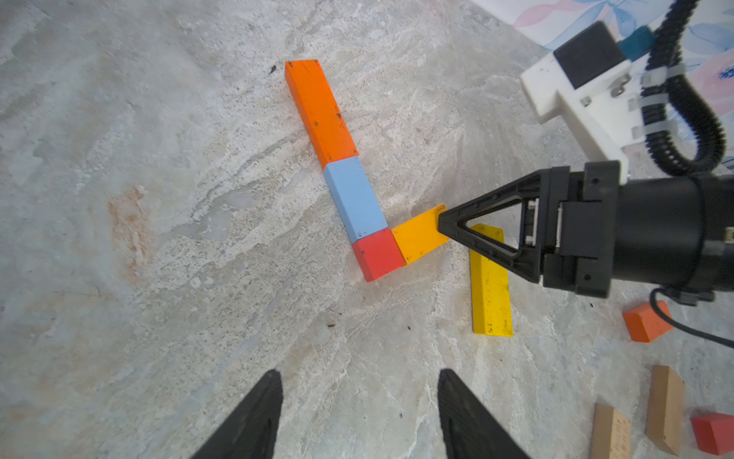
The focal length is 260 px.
<question>Which is closest to the camera between the spot at pixel (376, 144) and the spot at pixel (535, 163)?</question>
<answer>the spot at pixel (376, 144)</answer>
<question>What depth would a depth sensor at the camera report for the small red wooden block seen at (377, 252), in inches?</question>
<answer>7.5 inches</answer>
<question>The amber wooden brick seen at (418, 234) to the small red wooden block seen at (377, 252), how far, in inches?</question>
<answer>1.6 inches</answer>
<question>How far away does the amber wooden brick seen at (418, 234) sit from the point where this was shot, in inches?</question>
<answer>8.2 inches</answer>
<question>Distance from the spot at pixel (268, 88) to the spot at pixel (603, 404), in inches?</question>
<answer>15.9 inches</answer>
